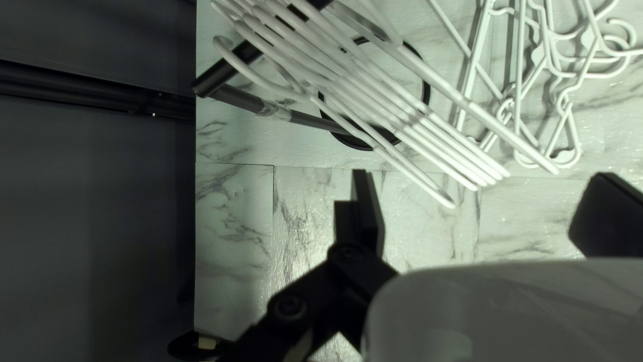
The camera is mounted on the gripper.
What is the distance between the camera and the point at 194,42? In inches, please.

30.1 in

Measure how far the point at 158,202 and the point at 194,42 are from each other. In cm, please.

33.8 cm

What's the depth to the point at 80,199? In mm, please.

574 mm

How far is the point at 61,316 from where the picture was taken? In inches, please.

21.6 in

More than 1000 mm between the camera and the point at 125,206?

No

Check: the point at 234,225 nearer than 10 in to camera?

No

